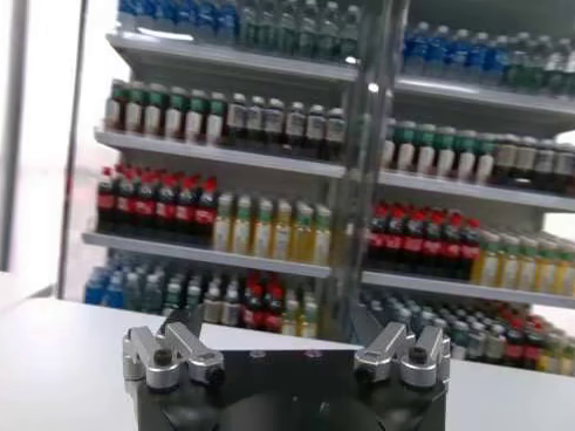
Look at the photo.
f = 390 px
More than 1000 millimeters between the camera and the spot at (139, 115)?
yep
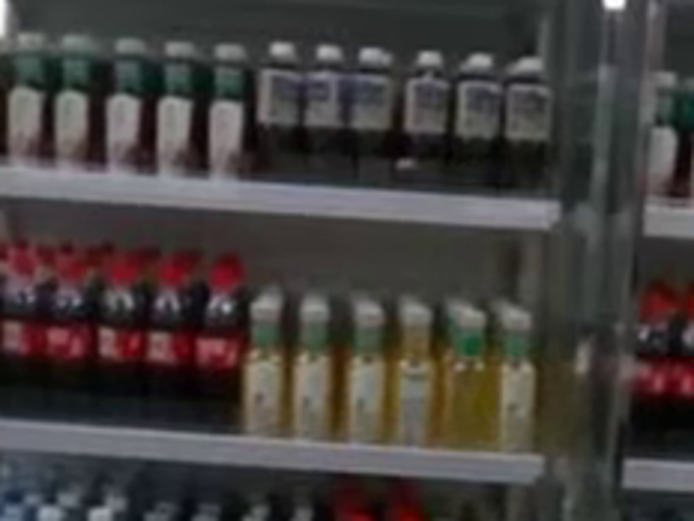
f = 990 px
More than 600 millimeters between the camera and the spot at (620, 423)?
yep
